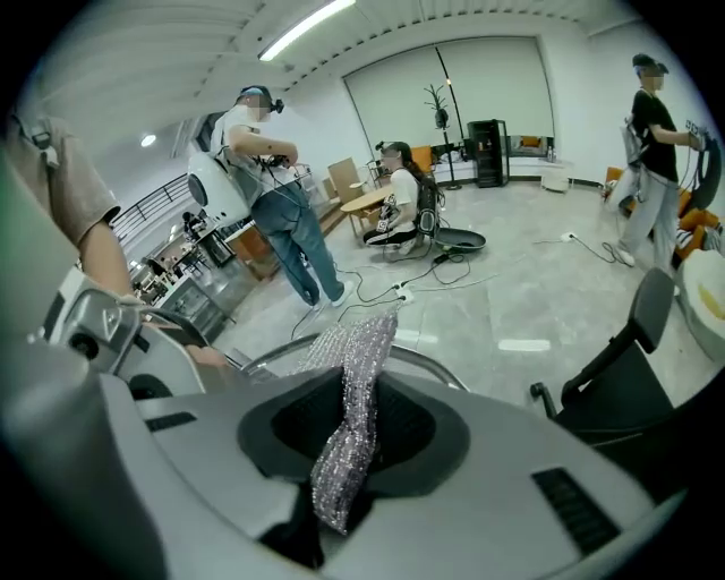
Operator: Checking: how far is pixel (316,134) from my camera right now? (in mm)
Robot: 2825mm.
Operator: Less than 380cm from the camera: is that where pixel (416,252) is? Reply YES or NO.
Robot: YES.
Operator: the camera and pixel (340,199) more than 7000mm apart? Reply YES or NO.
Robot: NO.
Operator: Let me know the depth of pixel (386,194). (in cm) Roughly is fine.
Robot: 177cm.
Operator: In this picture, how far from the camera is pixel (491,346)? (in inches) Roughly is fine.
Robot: 29in.
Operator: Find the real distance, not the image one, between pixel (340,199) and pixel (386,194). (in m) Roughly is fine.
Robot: 2.07m.
